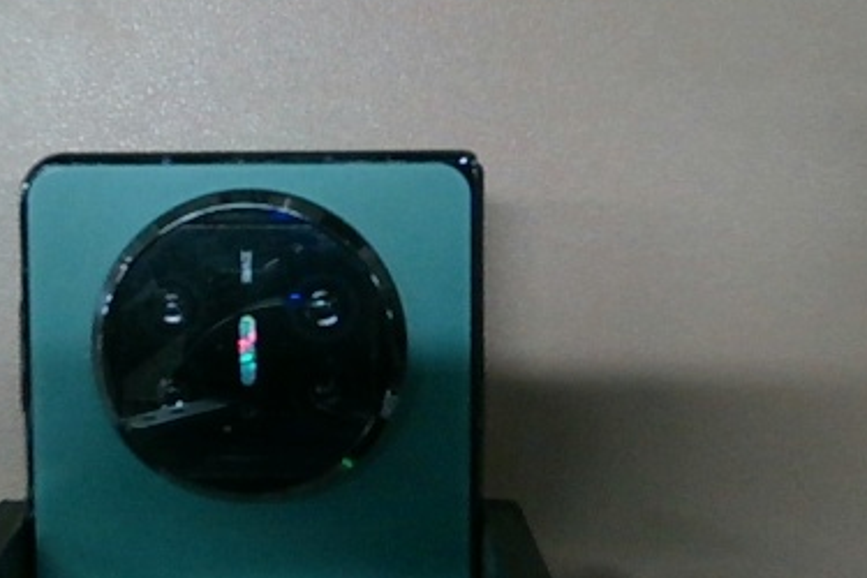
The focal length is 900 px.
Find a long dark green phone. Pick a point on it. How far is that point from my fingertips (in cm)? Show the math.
Where the fingertips would meet: pixel (256, 536), depth ≈ 16.4 cm
Long dark green phone: pixel (250, 327), depth ≈ 13.6 cm
Forward = object depth − fingertip depth = 13.6 − 16.4 = -2.8 cm
Right of the fingertips ≈ 0.1 cm
Down from the fingertips ≈ -4.3 cm
Distance = √(forward² + right² + down²) = √((-2.8)² + 0.1² + (-4.3)²) = 5.1 cm
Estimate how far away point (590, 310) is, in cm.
16.8
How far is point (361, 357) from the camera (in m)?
0.136
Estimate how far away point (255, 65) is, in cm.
16.8
